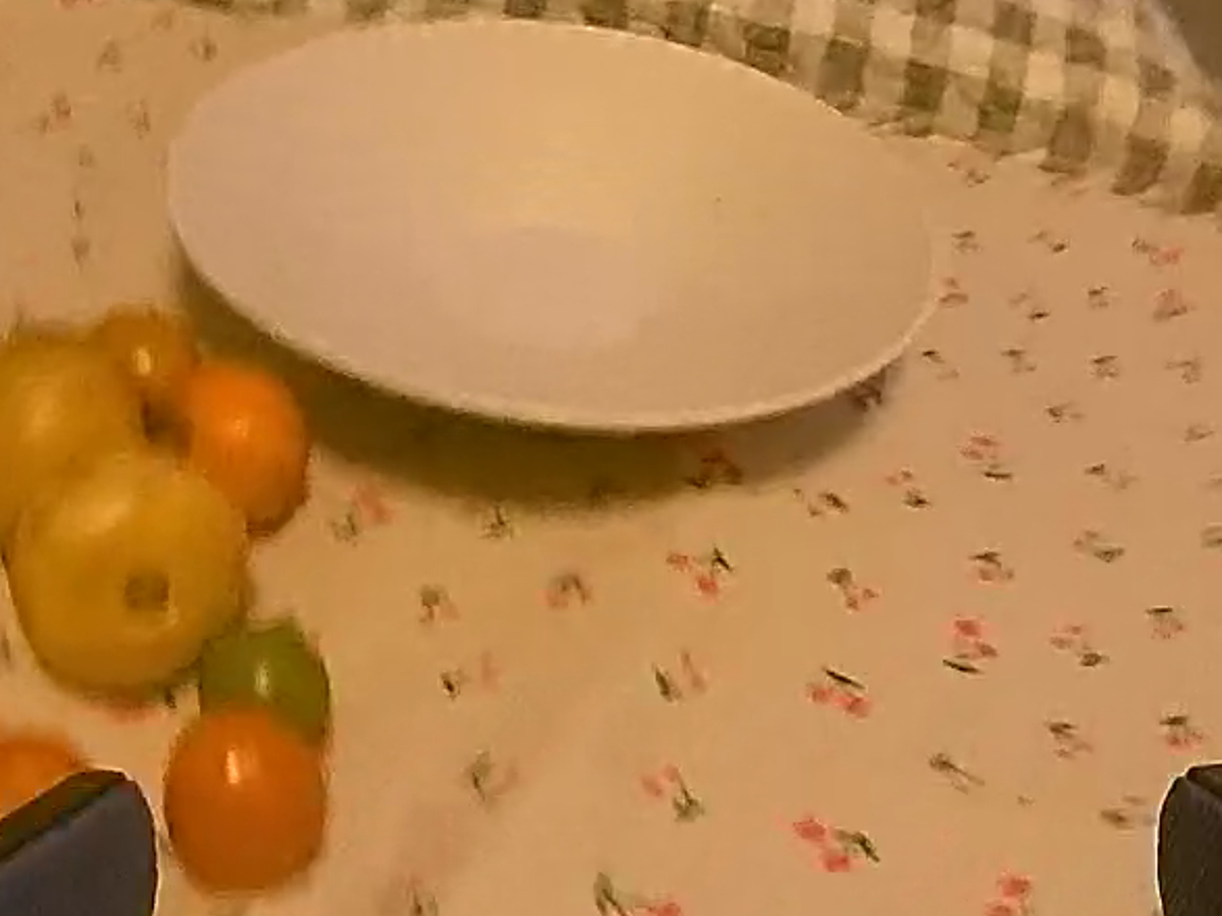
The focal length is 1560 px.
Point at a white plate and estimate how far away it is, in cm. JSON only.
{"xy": [546, 215], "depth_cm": 46.3}
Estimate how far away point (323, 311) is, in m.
0.382
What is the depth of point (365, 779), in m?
0.298
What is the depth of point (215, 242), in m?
0.376
